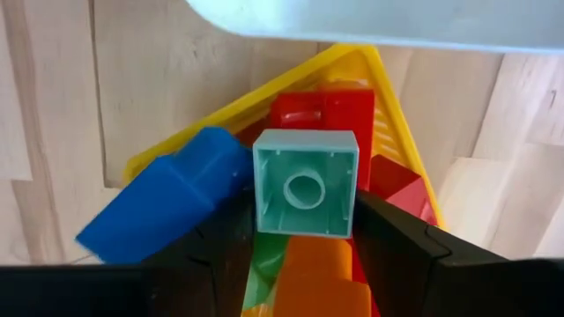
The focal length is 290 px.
Prompt: Were the blue block @ (163, 207) swapped with the pale green block @ (306, 184), would the blue block @ (163, 207) move toward the right side of the frame?
Response: yes

Prompt: If the gripper swept sideways toward the blue block @ (163, 207), which of its sides, right or left, would the gripper reach first, as seen from the camera?
Response: right

